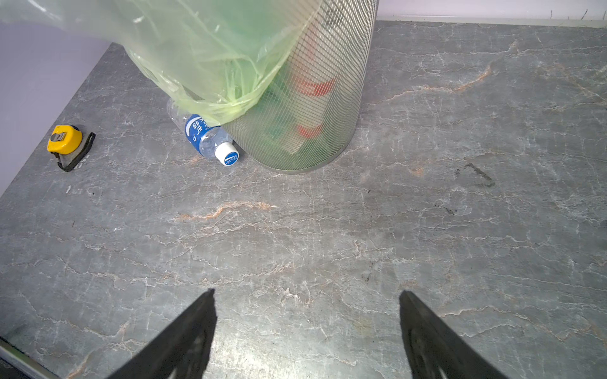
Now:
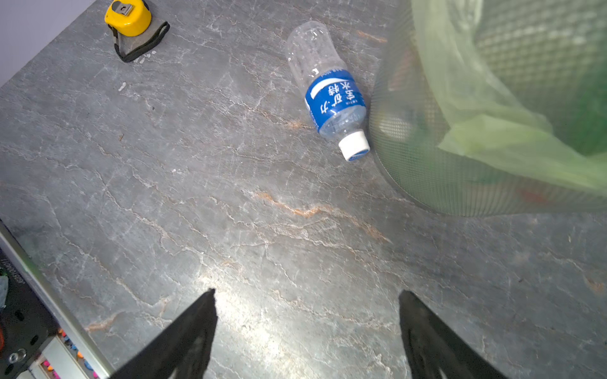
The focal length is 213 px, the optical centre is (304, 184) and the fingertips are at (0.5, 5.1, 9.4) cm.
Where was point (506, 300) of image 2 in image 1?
[363, 209]
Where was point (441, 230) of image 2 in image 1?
[308, 183]
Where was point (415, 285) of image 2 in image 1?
[300, 228]
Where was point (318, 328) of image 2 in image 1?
[240, 291]
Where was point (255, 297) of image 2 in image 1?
[190, 291]
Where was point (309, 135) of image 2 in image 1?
[205, 162]
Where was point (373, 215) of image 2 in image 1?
[260, 194]
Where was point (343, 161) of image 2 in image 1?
[231, 168]
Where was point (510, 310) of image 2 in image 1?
[367, 214]
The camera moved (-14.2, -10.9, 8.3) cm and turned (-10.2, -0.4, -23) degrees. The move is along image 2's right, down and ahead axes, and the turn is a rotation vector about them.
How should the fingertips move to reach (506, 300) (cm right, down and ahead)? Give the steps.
In image 1: (363, 209)
Lens distortion: small
Corrected for the turn = (363, 209) rotated by (10.2, 0.4, 23) degrees = (357, 193)
Disparity in x = 357 - 506 = -149 px
Pixels from centre = 357 - 304 = 53 px
Depth = (focal length * move right - pixels from centre * move ahead) / disparity = (213 * (-14.2) - 53 * 8.3) / (-149) = (-3024.6 - 439.9) / (-149) = -3464.5 / (-149) = 23.3 cm
Right of the camera ~ 22.1 cm
Down from the camera ~ 12.0 cm
From the fingertips = (right, down, depth) - fingertips = (22.1, 12.0, 23.3) - (0.5, 5.1, 9.4) = (21.6, 6.9, 13.9) cm
Between the fingers? no
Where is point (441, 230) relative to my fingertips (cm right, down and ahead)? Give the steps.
In image 1: (308, 183)
Lens distortion: small
Corrected for the turn = (308, 183) rotated by (10.2, 0.4, 23) degrees = (317, 148)
Disparity in x = 317 - 441 = -124 px
Pixels from centre = 317 - 304 = 13 px
Depth = (focal length * move right - pixels from centre * move ahead) / disparity = (213 * (-14.2) - 13 * 8.3) / (-124) = (-3024.6 - 107.9) / (-124) = -3132.5 / (-124) = 25.3 cm
Right of the camera ~ 16.3 cm
Down from the camera ~ 5.1 cm
From the fingertips = (right, down, depth) - fingertips = (16.3, 5.1, 25.3) - (0.5, 5.1, 9.4) = (15.8, 0.0, 15.9) cm
Between the fingers? no
